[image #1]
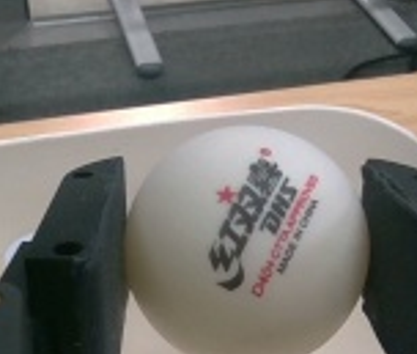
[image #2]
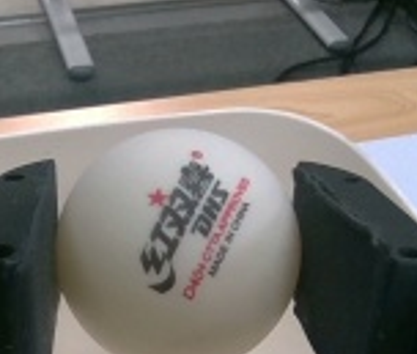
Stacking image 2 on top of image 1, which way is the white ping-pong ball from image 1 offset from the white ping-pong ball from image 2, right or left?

right

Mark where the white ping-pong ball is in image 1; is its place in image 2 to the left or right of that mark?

left

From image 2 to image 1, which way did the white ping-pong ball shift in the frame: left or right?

right

